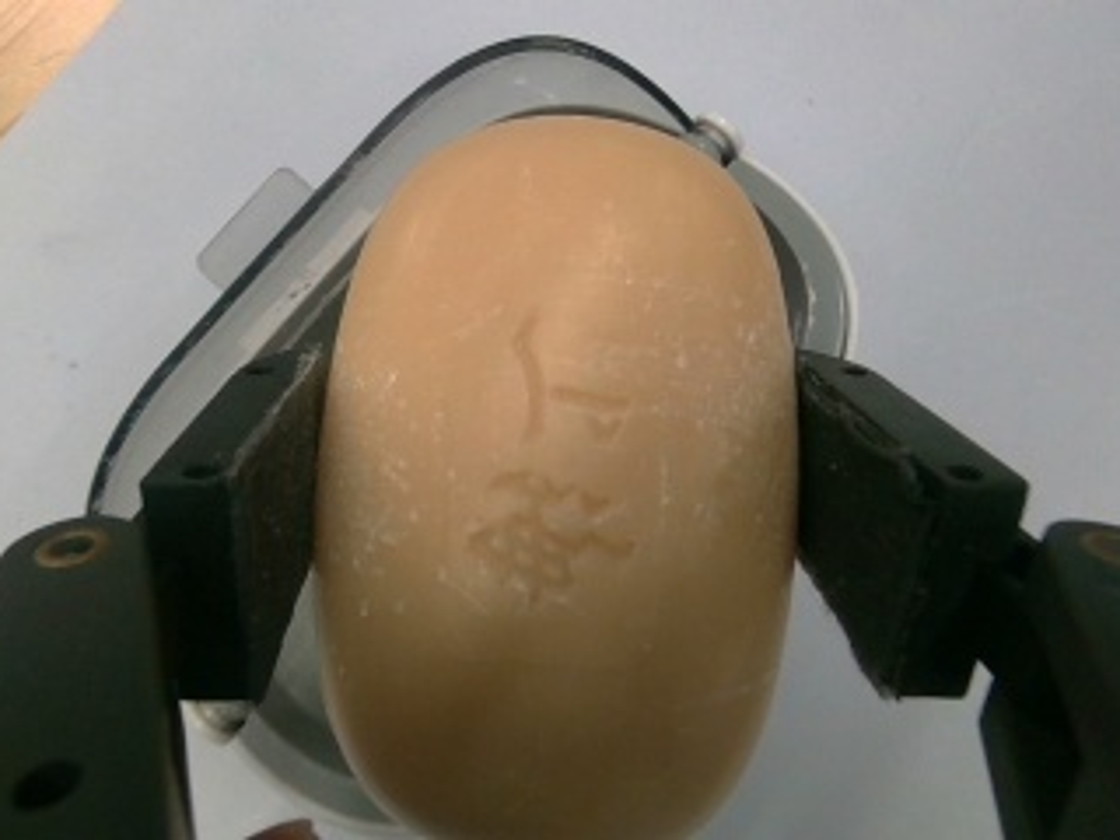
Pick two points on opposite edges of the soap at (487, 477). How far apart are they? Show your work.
True size ≈ 5.9 cm
Edge pixels: (320, 477), (796, 477)
Size in pixels = 796 - 320 = 476 px
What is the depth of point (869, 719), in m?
0.158
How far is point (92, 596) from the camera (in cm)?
6.5
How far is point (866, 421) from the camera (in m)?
0.086
